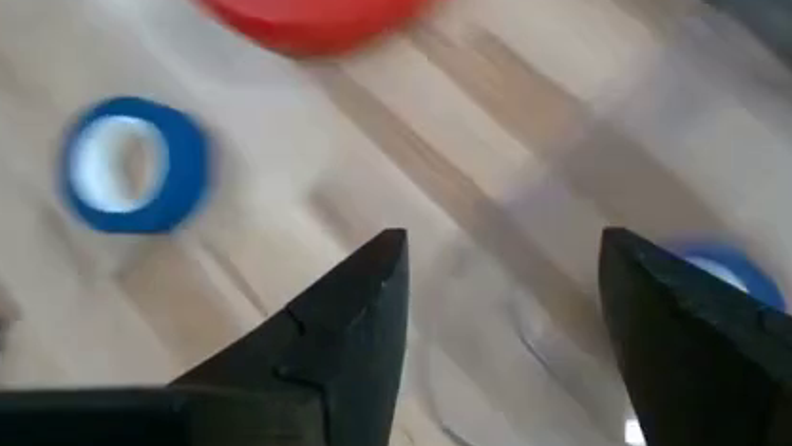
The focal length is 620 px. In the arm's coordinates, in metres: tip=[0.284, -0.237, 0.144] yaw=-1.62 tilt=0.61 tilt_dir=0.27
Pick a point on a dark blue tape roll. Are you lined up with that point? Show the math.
Dark blue tape roll: pixel (715, 251)
Spot straight below the gripper: (554, 267)
Gap right in the picture ≈ 0.059 m
Gap up in the picture ≈ 0.006 m
Picture right, in the arm's axes = (cos(yaw), sin(yaw)) = (cos(-1.62), sin(-1.62)) = (-0.049, -0.999)
Picture up, in the arm's axes = (-sin(yaw), cos(yaw)) = (0.999, -0.049)
Move = gap right × picture right + gap up × picture up = 0.059 × (-0.049, -0.999) + 0.006 × (0.999, -0.049) = (0.003, -0.059) m
New position = tip + move = (0.284, -0.237) + (0.003, -0.059) = (0.287, -0.296) m
Distance to move = √(0.003² + (-0.059)²) = 0.059 m
Lined up (within 0.02 m)? 0.059 ≥ 0.02, so no
